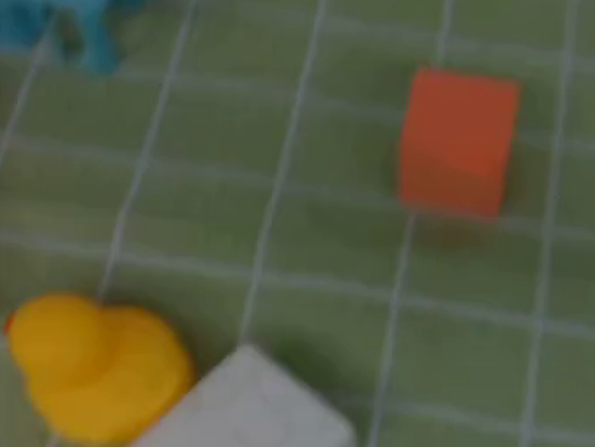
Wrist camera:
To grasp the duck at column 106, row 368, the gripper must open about 4.7 cm.
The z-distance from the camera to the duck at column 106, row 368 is 33.2 cm.
